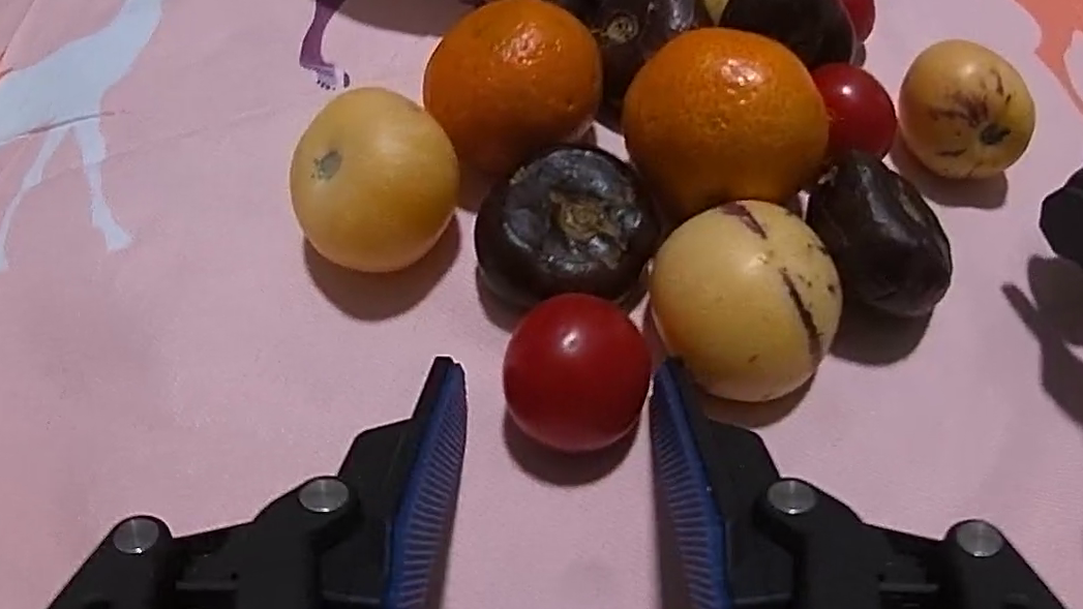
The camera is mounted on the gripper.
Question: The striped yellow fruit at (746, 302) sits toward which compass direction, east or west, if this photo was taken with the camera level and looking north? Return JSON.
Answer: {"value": "east"}

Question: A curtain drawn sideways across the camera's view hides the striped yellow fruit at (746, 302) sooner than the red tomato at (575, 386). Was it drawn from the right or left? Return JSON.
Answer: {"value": "right"}

